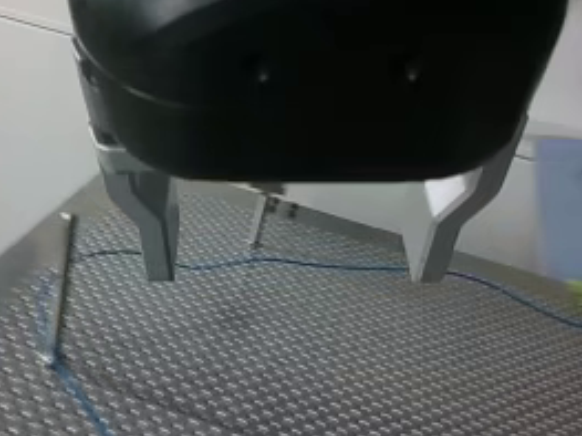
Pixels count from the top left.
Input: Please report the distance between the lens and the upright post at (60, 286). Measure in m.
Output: Roughly 0.562 m.
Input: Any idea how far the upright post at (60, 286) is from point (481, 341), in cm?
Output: Roughly 49.6 cm.
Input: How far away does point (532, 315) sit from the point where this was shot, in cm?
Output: Roughly 89.8 cm.
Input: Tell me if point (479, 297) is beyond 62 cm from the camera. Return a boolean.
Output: True
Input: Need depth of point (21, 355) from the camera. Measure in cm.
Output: Roughly 59.9 cm.
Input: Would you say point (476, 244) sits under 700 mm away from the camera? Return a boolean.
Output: False
